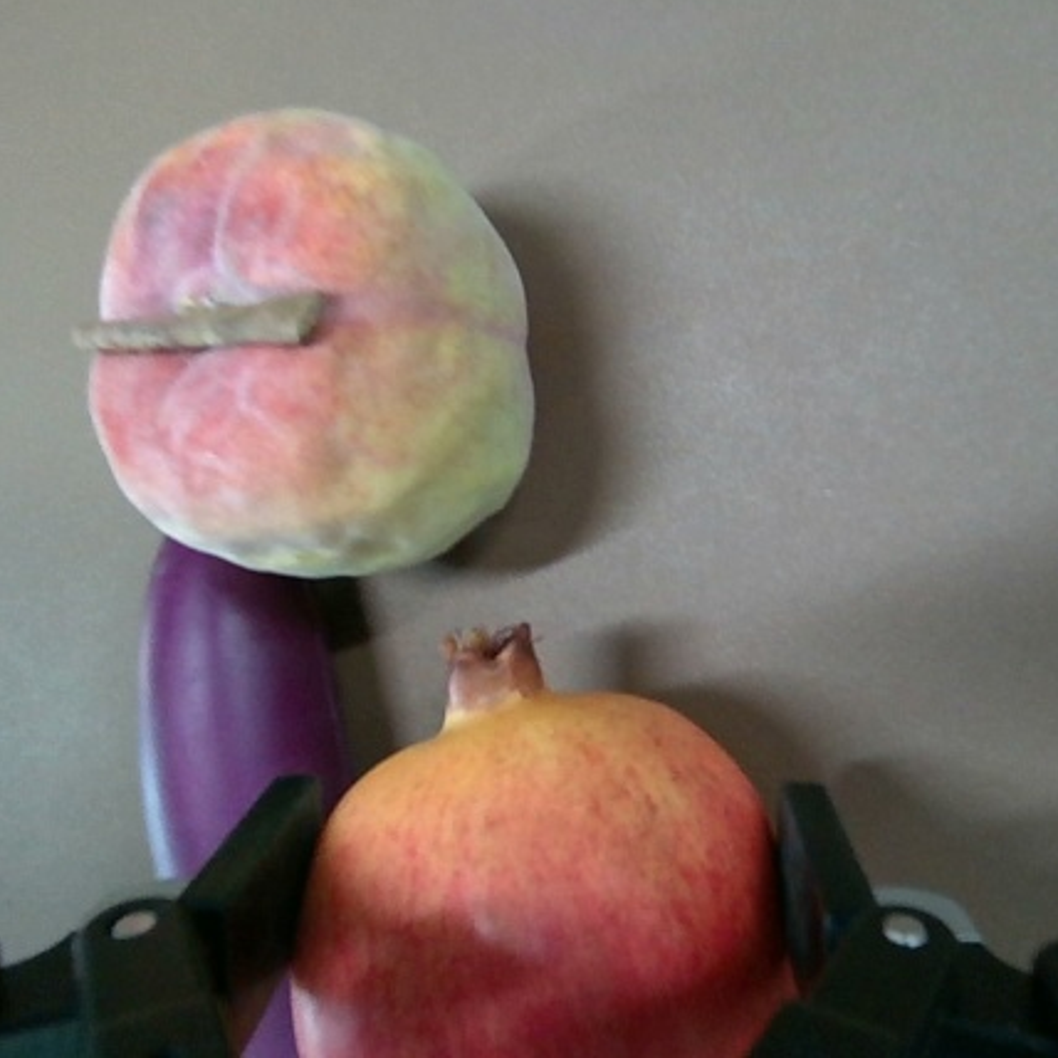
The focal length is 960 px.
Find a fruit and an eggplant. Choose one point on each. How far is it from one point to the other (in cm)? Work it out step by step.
Fruit: at (550, 878), depth ~ 12.3 cm
Eggplant: at (236, 656), depth ~ 18.9 cm
Gap across the image ~ 6.9 cm
Depth gap = 18.9 - 12.3 = 6.6 cm
Straight-line distance = sqrt(gap across the image**2 + depth gap**2) = sqrt(6.9**2 + 6.6**2) = 9.5 cm
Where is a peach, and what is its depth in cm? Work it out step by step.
Pixel: (342, 453)
Edge pixels: (311, 112), (311, 574)
Apparent size = 574 - 112 = 462 px
True size ~ 7.4 cm
Distance from the camera = focal length * true size / apparent size = 960 * 7.4 / 462 = 15.4 cm
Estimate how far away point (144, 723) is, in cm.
19.3
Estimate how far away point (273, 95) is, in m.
0.222
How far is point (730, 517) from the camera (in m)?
0.181
